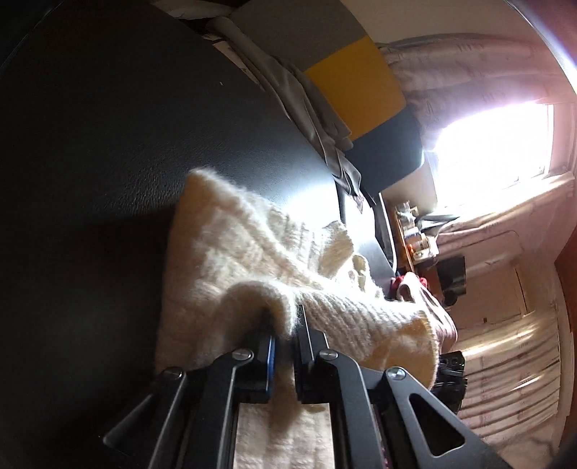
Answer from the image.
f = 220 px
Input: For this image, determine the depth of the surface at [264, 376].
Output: 0.07 m
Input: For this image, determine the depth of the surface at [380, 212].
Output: 1.06 m
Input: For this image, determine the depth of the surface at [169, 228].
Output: 0.12 m
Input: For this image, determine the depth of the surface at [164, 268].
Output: 0.11 m
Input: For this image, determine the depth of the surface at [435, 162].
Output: 1.19 m
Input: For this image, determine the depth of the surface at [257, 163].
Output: 0.22 m
